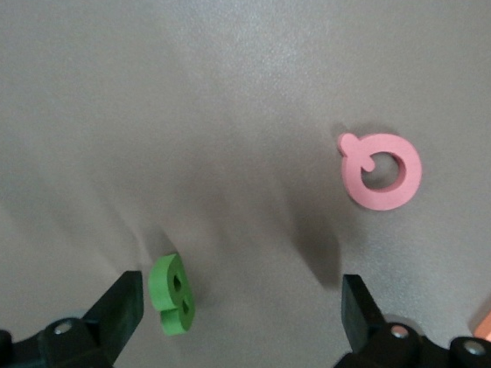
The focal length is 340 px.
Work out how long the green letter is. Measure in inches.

Roughly 1.3 inches.

